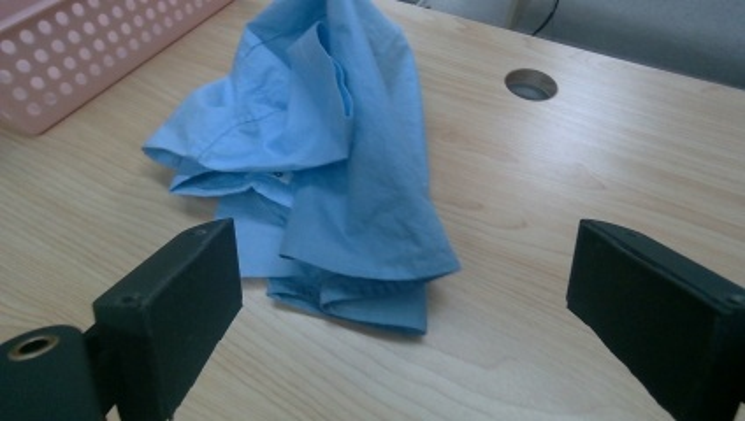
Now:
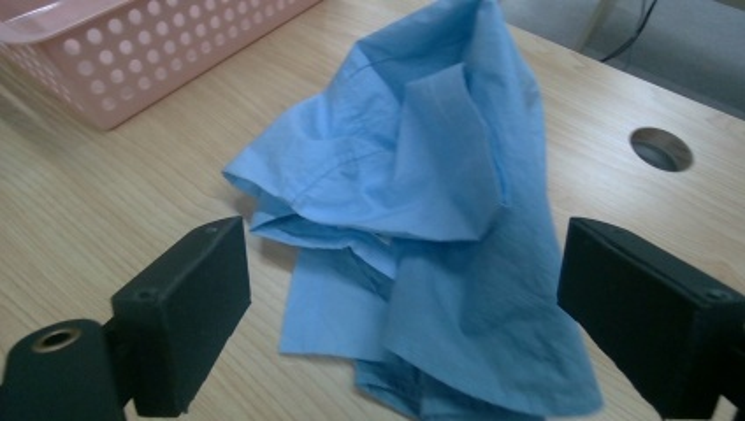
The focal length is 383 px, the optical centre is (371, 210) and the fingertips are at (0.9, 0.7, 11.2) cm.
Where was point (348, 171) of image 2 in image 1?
[248, 129]
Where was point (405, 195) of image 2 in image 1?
[296, 140]
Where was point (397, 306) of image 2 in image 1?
[292, 223]
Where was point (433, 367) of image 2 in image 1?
[320, 261]
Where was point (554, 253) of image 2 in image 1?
[401, 153]
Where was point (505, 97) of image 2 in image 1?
[351, 41]
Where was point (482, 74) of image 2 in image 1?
[334, 28]
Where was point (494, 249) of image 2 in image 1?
[358, 161]
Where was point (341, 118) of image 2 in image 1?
[244, 91]
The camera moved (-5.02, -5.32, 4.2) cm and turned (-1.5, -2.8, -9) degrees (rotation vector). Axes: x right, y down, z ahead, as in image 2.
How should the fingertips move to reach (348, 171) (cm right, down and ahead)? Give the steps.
In image 1: (248, 129)
Lens distortion: small
Corrected for the turn = (248, 129) rotated by (1.5, 2.8, 9) degrees = (282, 103)
Parallax in y = 103 − 171 = -68 px
Pixels from centre = 103 − 210 = -107 px
Depth = (focal length × move down − pixels from centre × move ahead) / parallax = (383 × (-5.32) − (-107) × 4.2) / (-68) = (-2037.56 − (-449.4)) / (-68) = -1588.16 / (-68) = 23.4 cm
Right of the camera = (x − centre x) × depth / focal length = (348 − 371) × 23.4 / 383 = -1.4 cm
Down from the camera = (y − centre y) × depth / focal length = (171 − 210) × 23.4 / 383 = -2.4 cm
Offset = (right, down, depth) − fingertips = (-1.4, -2.4, 23.4) − (0.9, 0.7, 11.2) = (-2.3, -3.1, 12.2) cm
Between the fingers? no
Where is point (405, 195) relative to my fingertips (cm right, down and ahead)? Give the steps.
In image 1: (296, 140)
Lens distortion: small
Corrected for the turn = (296, 140) rotated by (1.5, 2.8, 9) degrees = (327, 121)
Parallax in x = 327 − 405 = -78 px
Pixels from centre = 327 − 371 = -44 px
Depth = (focal length × move right − pixels from centre × move ahead) / parallax = (383 × (-5.02) − (-44) × 4.2) / (-78) = (-1922.66 − (-184.8)) / (-78) = -1737.86 / (-78) = 22.3 cm
Right of the camera = (x − centre x) × depth / focal length = (405 − 371) × 22.3 / 383 = 2.0 cm
Down from the camera = (y − centre y) × depth / focal length = (195 − 210) × 22.3 / 383 = -0.9 cm
Offset = (right, down, depth) − fingertips = (2.0, -0.9, 22.3) − (0.9, 0.7, 11.2) = (1.1, -1.6, 11.1) cm
Between the fingers? no
